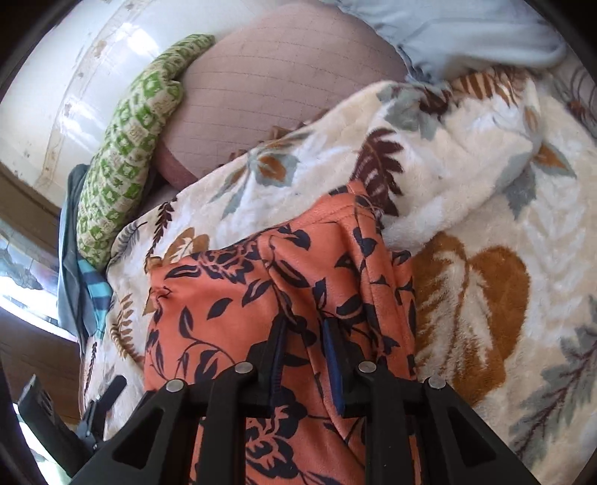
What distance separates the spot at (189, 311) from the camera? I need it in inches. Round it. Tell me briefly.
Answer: The distance from the camera to the spot at (189, 311) is 6 inches.
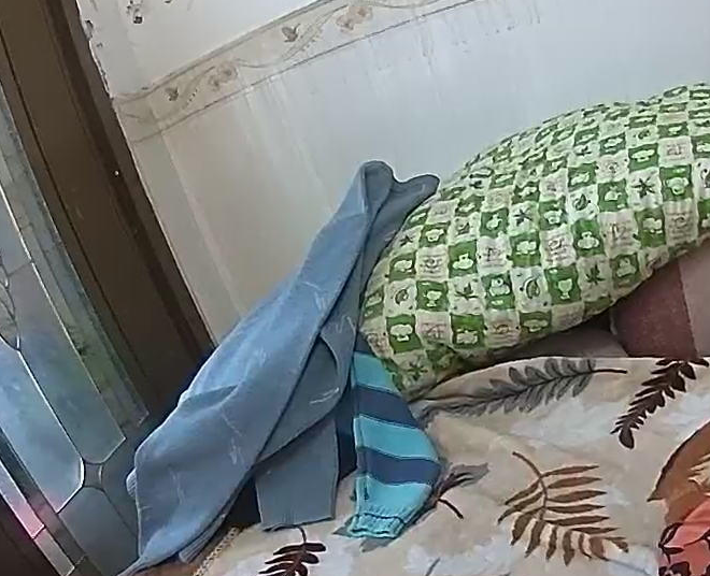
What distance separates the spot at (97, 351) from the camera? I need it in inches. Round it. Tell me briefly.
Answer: The distance from the camera to the spot at (97, 351) is 46 inches.
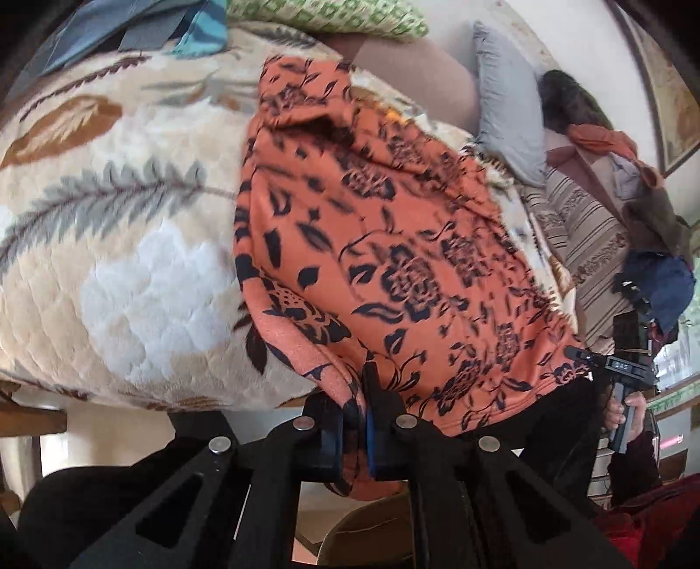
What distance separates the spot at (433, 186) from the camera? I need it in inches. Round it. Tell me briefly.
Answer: The distance from the camera to the spot at (433, 186) is 13 inches.
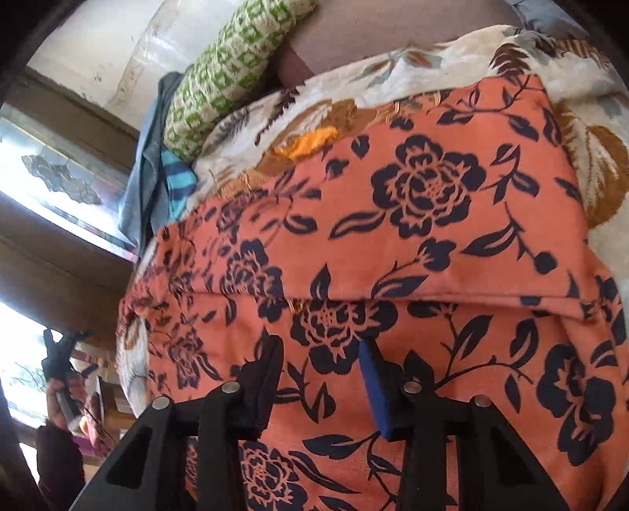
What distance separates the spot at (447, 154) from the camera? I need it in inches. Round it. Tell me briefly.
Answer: The distance from the camera to the spot at (447, 154) is 5 inches.
